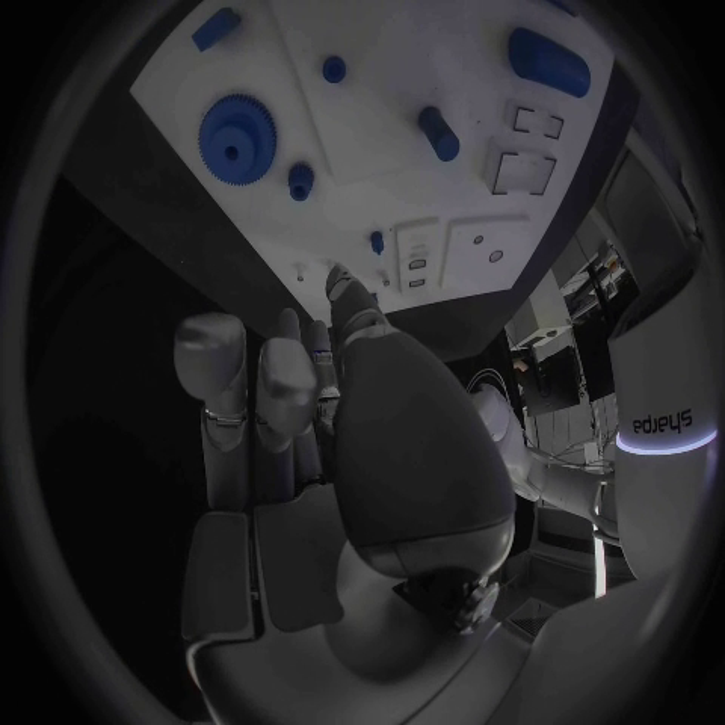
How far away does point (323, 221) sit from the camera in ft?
0.62

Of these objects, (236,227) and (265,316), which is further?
(265,316)

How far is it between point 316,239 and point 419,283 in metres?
0.16

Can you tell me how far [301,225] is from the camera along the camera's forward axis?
0.19 m

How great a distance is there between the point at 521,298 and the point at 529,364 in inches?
59.40

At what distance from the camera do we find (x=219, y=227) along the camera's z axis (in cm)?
16.9

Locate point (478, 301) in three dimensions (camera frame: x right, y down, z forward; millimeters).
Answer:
(237, -96, 357)

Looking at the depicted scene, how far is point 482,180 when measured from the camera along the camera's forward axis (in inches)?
5.94

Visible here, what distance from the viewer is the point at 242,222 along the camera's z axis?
0.561ft

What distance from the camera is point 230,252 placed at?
0.662ft

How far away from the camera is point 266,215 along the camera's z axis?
171 millimetres

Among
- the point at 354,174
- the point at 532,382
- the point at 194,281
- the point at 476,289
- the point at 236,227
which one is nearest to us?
the point at 354,174

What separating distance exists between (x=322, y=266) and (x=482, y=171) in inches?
8.00

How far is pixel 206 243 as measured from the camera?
0.594 ft

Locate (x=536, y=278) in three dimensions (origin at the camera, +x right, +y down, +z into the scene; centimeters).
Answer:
(34.7, -13.0, 29.3)

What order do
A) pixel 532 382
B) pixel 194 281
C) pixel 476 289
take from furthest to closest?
pixel 532 382, pixel 476 289, pixel 194 281

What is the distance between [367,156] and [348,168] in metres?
0.02

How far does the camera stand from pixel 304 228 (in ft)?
0.64

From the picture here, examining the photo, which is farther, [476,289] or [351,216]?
[476,289]

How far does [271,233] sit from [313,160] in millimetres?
82

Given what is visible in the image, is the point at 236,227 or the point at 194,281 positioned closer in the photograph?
the point at 236,227

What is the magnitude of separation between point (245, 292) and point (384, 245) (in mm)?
206

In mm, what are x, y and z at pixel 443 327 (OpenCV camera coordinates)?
(197, -65, 447)
